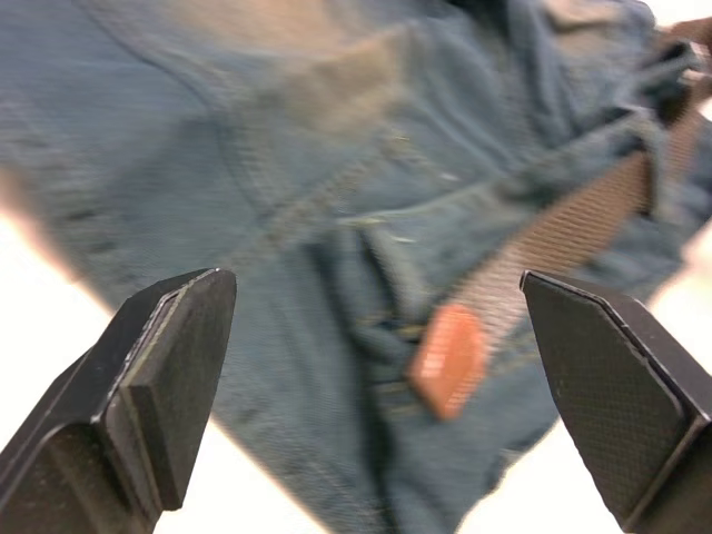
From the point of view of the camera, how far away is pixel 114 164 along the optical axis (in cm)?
18.3

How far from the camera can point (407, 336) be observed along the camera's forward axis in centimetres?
19.8

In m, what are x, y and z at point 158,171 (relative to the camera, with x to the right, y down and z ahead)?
(-0.085, -0.040, 0.189)

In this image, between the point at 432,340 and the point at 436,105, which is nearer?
the point at 432,340

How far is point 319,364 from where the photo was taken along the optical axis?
0.186 metres

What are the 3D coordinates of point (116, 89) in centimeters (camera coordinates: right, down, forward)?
(-10.7, -7.9, 19.5)

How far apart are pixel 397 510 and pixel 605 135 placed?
26.6cm

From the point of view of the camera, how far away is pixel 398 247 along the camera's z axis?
0.216 m

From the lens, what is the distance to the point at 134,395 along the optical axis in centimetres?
5.9

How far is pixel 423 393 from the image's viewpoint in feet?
0.618

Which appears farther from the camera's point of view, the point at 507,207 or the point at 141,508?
the point at 507,207

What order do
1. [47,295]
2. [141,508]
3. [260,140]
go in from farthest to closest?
1. [260,140]
2. [47,295]
3. [141,508]

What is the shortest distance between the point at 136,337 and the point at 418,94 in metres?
0.235

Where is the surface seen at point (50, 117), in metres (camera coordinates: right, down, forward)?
(-0.126, -0.061, 0.180)

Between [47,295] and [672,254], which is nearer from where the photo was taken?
[47,295]

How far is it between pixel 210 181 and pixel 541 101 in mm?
224

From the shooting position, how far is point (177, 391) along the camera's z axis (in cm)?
6.9

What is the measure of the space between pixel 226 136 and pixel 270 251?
2.38 inches

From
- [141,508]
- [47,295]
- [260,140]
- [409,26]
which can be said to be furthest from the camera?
[409,26]

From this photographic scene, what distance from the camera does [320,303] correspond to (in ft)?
0.638

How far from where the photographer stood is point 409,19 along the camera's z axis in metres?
0.280

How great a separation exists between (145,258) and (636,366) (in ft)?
0.553

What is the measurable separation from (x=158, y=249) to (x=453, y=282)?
13.5cm
